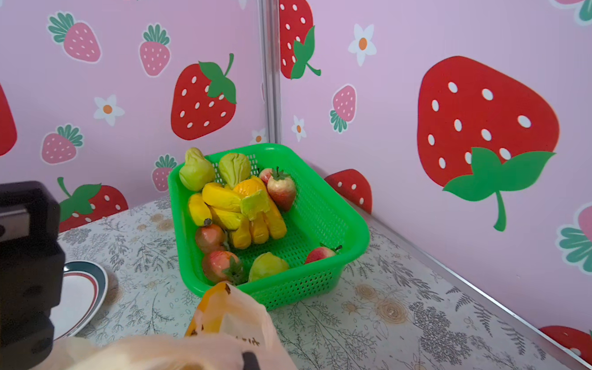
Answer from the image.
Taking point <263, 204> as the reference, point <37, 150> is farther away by 9.6 cm.
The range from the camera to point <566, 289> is 41.4 cm.
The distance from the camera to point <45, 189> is 9.4 cm.
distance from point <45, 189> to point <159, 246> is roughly 49.6 cm
